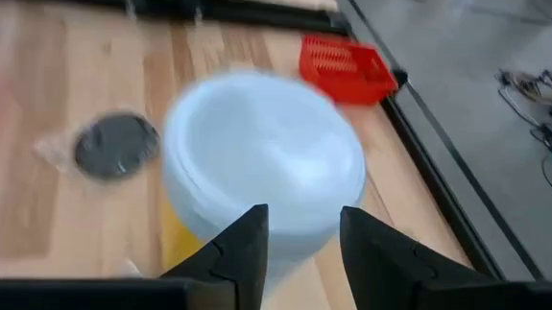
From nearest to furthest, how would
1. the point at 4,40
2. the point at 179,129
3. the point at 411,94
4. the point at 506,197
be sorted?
the point at 179,129 < the point at 4,40 < the point at 506,197 < the point at 411,94

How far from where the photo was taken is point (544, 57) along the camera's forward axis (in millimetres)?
3435

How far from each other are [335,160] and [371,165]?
333mm

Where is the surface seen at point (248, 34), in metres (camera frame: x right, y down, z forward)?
(-0.052, -0.227, 0.592)

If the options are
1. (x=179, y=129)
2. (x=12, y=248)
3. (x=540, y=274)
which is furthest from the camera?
(x=540, y=274)

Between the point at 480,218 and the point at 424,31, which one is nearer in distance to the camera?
the point at 480,218

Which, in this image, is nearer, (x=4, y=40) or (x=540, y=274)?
(x=4, y=40)

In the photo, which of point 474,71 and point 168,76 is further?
point 474,71

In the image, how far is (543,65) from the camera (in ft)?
10.906

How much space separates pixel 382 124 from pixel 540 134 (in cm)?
278.2

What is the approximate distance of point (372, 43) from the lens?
102.54 inches

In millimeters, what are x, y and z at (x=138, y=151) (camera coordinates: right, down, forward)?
(-161, -4, 365)

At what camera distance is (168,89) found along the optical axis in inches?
17.70

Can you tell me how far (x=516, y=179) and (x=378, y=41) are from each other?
146.9 cm

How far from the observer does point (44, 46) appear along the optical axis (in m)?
0.430

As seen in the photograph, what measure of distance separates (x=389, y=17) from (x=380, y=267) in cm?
340.4

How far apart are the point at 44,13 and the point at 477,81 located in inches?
124.58

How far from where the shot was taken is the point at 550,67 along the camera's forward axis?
3310 millimetres

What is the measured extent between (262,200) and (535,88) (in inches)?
149.65

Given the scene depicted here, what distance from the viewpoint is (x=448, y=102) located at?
240.5cm

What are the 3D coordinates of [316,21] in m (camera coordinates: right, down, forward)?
(0.085, -0.280, 0.660)

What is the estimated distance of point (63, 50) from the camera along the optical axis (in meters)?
0.437

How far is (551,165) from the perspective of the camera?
228.4cm
